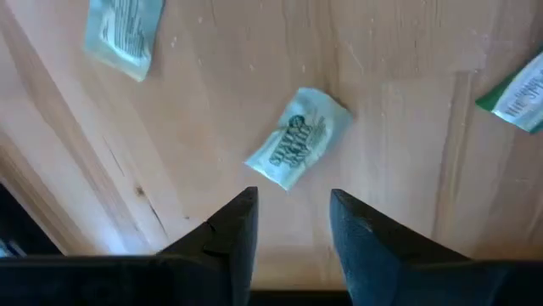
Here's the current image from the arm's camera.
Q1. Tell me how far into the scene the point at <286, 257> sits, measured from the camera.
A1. 0.210 m

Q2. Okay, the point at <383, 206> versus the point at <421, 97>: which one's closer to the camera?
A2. The point at <421, 97>

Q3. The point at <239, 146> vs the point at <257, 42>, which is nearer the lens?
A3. The point at <257, 42>

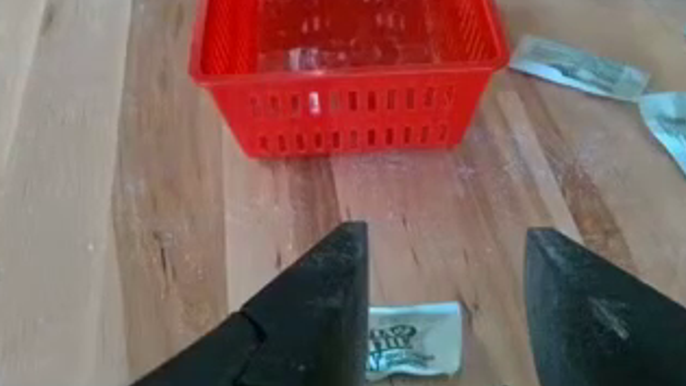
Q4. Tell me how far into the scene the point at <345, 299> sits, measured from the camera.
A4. 0.082 m

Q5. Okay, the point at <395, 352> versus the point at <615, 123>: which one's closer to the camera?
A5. The point at <395, 352>

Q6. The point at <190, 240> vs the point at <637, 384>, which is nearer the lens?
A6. The point at <637, 384>

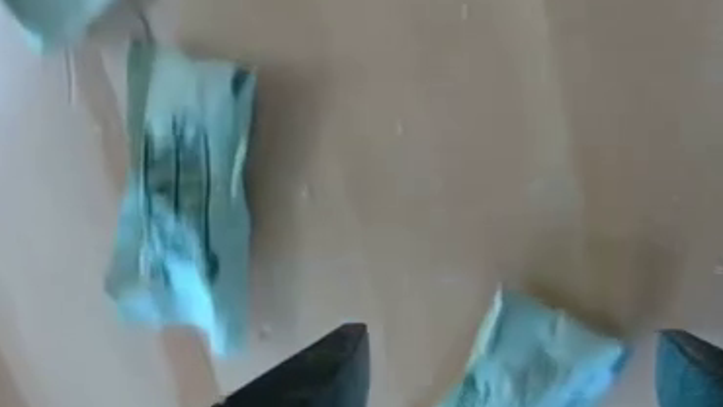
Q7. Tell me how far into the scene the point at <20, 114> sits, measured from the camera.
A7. 0.153 m

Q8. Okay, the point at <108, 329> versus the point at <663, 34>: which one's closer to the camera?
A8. The point at <663, 34>

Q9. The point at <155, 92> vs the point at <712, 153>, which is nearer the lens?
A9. The point at <712, 153>

